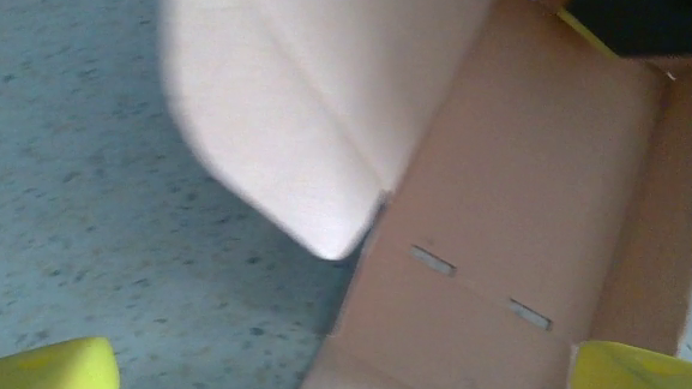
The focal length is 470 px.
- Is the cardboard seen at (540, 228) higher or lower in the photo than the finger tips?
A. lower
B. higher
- B
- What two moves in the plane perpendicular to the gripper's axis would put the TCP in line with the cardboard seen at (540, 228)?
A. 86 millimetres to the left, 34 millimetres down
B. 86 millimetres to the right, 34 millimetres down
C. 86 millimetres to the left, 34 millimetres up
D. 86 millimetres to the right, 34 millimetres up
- B
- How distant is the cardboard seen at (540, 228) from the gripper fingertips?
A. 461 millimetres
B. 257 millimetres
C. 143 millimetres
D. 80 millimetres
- C
